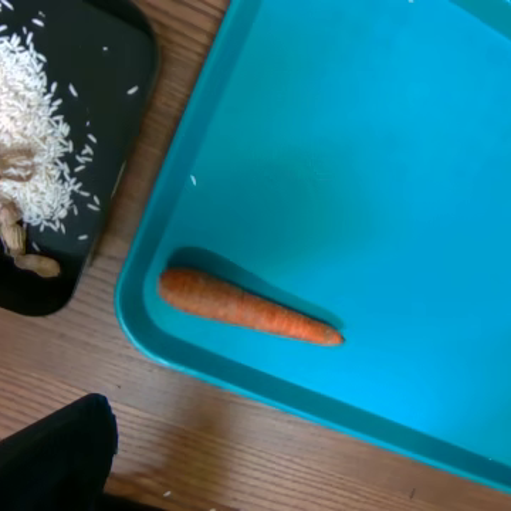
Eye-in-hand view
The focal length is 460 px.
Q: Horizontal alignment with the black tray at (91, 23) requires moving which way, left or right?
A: left
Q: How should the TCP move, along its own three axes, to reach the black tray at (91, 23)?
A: 13.0 cm to the left, 7.7 cm up, 21.9 cm forward
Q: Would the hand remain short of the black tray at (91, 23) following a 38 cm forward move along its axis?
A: No
